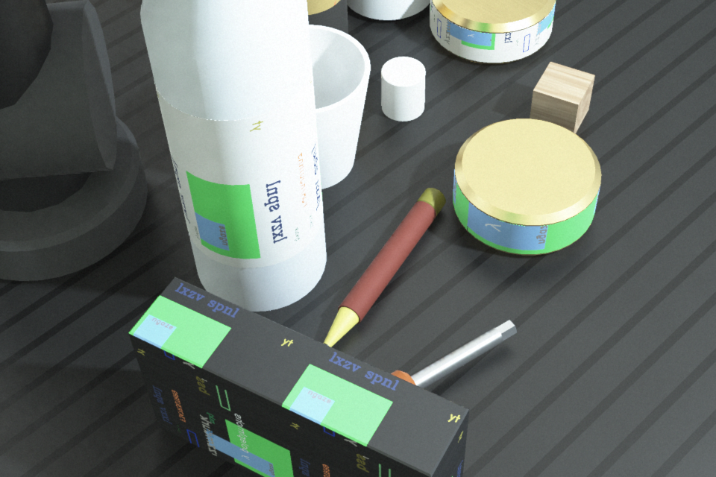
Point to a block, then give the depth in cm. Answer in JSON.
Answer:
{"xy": [562, 96], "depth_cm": 68.6}

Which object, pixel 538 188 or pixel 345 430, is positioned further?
pixel 538 188

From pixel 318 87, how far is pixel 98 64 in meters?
0.141

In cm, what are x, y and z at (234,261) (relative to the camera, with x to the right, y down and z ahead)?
(-6.6, 1.3, 59.1)

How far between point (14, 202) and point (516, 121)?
0.974 feet

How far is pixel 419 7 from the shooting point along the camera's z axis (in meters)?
0.778

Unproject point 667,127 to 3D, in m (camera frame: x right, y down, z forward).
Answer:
(0.199, -0.071, 0.709)

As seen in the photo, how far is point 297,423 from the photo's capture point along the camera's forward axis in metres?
0.489

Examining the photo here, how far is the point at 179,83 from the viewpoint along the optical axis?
498 mm

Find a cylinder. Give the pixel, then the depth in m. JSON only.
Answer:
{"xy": [403, 89], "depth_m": 0.696}

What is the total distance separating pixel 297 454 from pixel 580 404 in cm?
16.0

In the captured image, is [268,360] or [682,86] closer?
[268,360]

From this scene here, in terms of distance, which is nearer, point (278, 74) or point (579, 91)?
point (278, 74)

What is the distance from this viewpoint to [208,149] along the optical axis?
1.725ft

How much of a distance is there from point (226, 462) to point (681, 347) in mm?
252

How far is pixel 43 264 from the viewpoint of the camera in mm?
628

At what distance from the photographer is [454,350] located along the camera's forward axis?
0.587 metres

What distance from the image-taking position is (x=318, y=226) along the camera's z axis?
606mm

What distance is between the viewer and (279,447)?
518mm
